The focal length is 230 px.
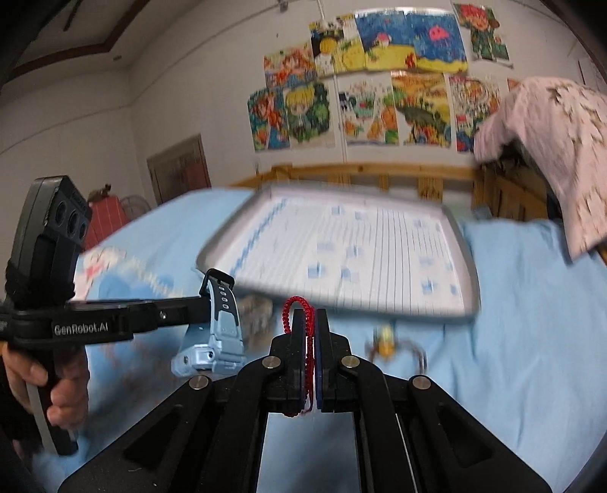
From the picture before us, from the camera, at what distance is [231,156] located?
136.2 centimetres

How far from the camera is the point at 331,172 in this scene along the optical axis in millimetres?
1107

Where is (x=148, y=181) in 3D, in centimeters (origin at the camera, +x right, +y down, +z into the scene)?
(-162.7, -76.3, 192.7)

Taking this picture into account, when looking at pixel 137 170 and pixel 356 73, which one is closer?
pixel 356 73

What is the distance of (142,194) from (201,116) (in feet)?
4.26

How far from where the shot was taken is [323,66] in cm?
86.7

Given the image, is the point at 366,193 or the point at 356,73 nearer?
the point at 366,193

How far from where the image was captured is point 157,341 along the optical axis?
23.6 centimetres

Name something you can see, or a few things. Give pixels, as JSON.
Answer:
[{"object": "red cord bracelet", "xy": [294, 307]}]

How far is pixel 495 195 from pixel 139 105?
9.258ft

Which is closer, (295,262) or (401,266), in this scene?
(401,266)

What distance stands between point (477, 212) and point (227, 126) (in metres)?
1.47

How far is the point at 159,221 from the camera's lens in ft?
1.46

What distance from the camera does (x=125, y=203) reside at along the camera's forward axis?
5.478 feet

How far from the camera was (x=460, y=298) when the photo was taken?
0.784 feet

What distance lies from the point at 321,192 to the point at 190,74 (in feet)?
5.37

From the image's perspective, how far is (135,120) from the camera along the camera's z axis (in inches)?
63.00

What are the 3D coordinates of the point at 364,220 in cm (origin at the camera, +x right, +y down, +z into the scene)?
(9.7, -5.7, 37.0)
